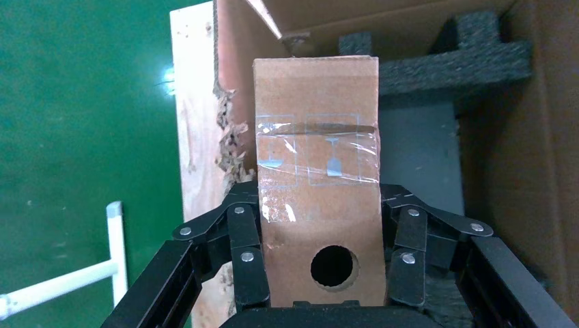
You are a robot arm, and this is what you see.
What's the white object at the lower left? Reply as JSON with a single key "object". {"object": "T-shaped white rod or tube"}
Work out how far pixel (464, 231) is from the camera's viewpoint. 10.7 cm
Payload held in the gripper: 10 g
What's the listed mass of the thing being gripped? 10 g
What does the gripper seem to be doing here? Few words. Moving a taped cardboard piece into or out of an open box
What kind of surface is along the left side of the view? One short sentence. It's a smooth, slightly shiny green surface.
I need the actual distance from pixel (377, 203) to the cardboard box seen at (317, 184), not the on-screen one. 2.6 cm
